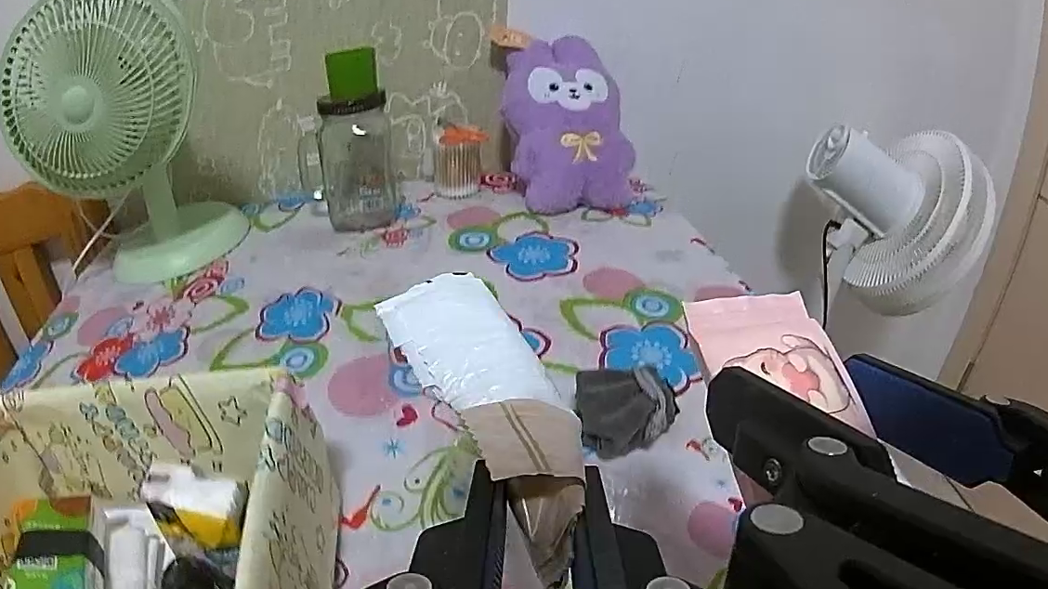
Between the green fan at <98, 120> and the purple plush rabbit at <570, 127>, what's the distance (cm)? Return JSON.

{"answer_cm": 47.4}

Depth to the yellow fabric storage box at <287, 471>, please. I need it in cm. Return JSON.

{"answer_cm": 21.1}

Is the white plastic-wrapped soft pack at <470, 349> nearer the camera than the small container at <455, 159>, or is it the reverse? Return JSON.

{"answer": "white plastic-wrapped soft pack"}

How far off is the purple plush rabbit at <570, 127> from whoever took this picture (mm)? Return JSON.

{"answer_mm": 585}

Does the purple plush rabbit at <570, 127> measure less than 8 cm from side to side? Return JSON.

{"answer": false}

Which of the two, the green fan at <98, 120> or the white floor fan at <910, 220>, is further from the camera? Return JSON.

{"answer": "white floor fan"}

